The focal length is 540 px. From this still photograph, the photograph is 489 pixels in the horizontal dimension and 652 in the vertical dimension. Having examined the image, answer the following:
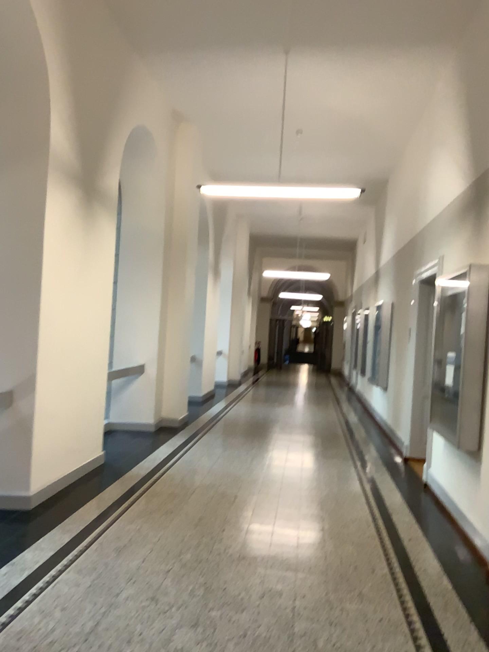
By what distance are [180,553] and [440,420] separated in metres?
2.57

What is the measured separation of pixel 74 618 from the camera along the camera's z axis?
2822 mm

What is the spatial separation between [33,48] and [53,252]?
158 cm

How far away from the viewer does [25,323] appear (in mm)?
4414

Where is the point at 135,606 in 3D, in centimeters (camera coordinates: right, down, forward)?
(-61, 154, 298)

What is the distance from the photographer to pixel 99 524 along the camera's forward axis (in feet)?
13.4

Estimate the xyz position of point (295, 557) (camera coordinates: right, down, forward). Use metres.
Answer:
(0.34, 1.60, 3.73)

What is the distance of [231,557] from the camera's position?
3.67 m

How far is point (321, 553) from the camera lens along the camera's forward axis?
3.84m

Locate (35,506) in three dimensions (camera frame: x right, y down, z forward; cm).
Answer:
(-174, 151, 451)

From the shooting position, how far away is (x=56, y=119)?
4.49 metres

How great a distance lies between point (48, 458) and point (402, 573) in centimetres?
299

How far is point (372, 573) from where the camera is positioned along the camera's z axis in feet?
11.7

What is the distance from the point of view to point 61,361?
483cm

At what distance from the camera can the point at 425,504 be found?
4.91 metres

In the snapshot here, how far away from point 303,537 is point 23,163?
367cm
